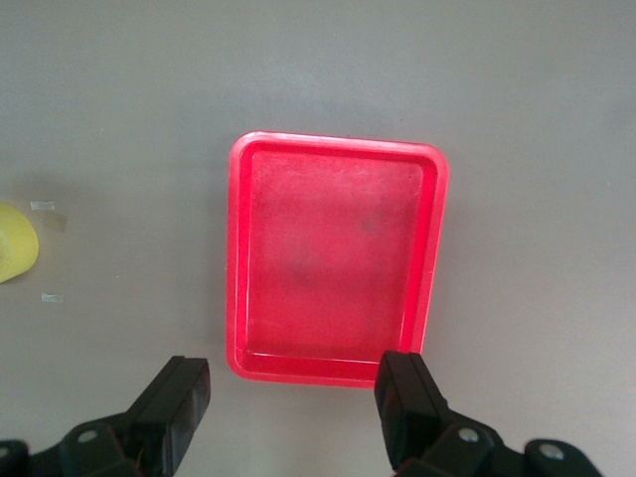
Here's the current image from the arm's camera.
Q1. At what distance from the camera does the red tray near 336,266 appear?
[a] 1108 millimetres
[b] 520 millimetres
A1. b

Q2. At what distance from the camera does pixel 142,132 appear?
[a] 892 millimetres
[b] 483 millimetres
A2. b

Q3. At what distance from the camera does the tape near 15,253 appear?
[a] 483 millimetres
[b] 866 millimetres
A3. a

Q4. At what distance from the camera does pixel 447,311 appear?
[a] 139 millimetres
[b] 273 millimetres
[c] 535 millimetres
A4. c

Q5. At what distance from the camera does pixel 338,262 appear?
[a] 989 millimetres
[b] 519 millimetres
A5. b

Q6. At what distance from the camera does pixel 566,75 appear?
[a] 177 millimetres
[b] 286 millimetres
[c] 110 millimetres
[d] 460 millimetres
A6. d

